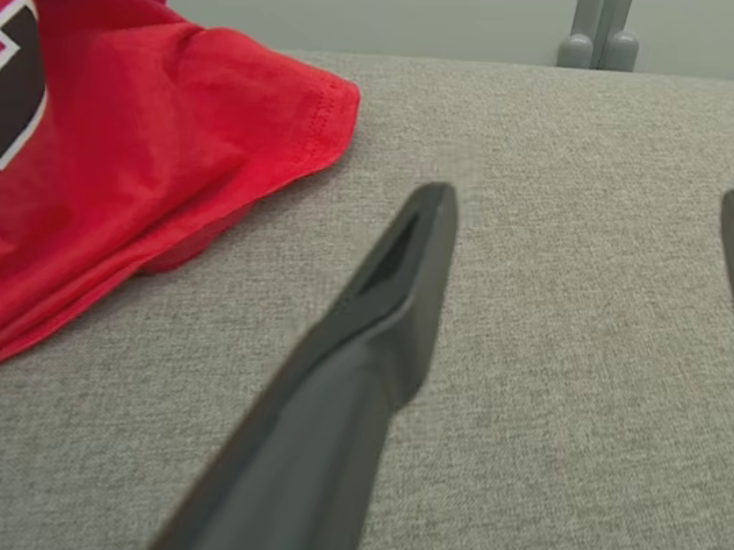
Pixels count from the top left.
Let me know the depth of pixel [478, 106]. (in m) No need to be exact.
0.31 metres
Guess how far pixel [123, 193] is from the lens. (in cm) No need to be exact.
23 centimetres
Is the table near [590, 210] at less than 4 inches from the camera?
Nope
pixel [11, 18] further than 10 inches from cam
Nope
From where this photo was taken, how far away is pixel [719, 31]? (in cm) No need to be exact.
64 centimetres
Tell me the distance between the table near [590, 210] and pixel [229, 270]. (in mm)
131 millimetres
